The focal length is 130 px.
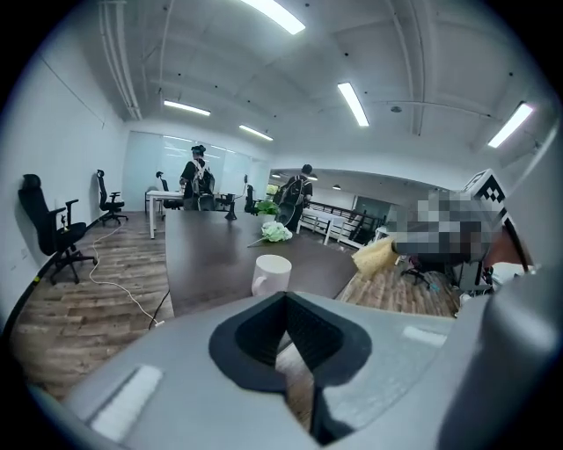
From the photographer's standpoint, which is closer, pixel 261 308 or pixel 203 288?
pixel 261 308

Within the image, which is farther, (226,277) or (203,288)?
(226,277)

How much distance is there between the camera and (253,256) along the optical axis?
49.8cm

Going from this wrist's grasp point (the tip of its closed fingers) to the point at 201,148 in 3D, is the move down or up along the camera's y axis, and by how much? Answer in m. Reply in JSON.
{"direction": "up", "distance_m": 1.280}

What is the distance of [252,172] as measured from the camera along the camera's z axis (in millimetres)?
4765

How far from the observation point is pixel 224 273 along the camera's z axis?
13.96 inches

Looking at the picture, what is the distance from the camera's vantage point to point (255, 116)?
353.2 cm

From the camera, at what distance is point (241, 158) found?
4332mm

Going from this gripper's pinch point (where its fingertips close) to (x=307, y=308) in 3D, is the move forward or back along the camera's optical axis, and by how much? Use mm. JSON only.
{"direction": "back", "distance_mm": 25}

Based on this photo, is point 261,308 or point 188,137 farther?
point 188,137

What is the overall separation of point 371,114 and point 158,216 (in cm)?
587.1

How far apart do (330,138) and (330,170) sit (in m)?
0.921

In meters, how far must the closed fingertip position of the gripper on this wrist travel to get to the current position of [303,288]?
0.285

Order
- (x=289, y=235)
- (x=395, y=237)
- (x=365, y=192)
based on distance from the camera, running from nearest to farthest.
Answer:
(x=395, y=237)
(x=289, y=235)
(x=365, y=192)

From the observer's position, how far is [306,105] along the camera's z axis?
2.710 metres

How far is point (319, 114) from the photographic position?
114.63 inches

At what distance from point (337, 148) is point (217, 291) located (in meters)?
4.058

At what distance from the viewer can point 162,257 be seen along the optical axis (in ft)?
4.574

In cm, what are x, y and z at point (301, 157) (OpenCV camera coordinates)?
(60.5, -226.0, 405.1)

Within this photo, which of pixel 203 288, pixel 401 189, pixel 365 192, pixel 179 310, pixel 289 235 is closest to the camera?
pixel 179 310

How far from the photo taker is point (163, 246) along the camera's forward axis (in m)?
1.626

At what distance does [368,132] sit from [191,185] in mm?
3938

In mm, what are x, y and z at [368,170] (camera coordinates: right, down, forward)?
(2074, -1356, 2776)

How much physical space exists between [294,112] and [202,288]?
4.492 m

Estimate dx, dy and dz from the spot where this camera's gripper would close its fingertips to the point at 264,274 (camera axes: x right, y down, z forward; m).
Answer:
(-0.046, 0.046, 0.152)

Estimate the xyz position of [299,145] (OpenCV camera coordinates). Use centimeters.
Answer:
(55.6, -270.8, 401.1)

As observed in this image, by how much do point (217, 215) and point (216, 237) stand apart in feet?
1.622
